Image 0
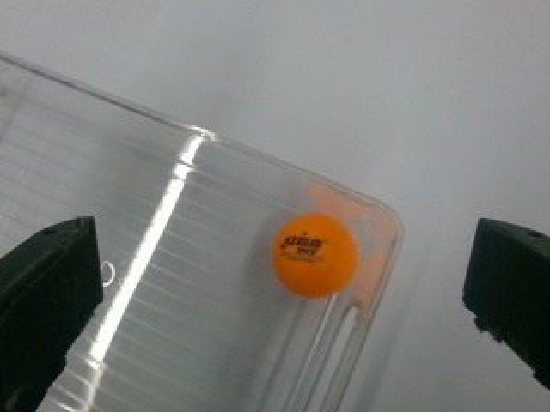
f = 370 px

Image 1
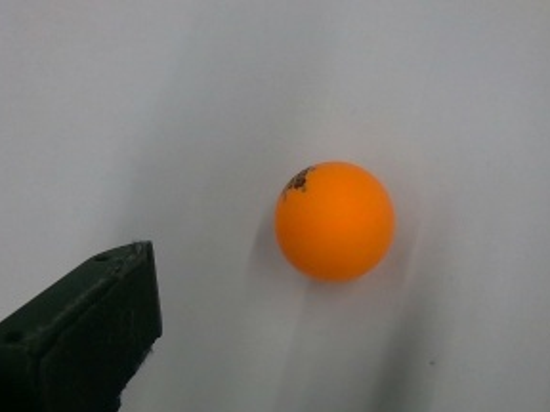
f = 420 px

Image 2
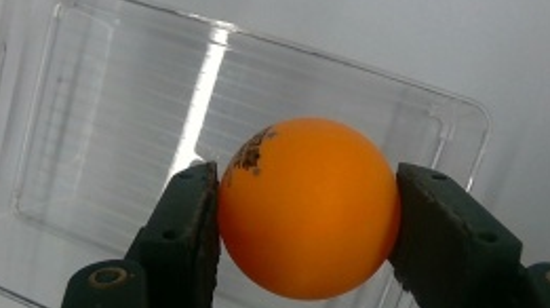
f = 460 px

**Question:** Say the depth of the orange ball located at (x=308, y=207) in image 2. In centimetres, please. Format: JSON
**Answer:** {"value_cm": 7.5}

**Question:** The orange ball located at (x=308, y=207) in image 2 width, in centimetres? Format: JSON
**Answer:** {"value_cm": 3.3}

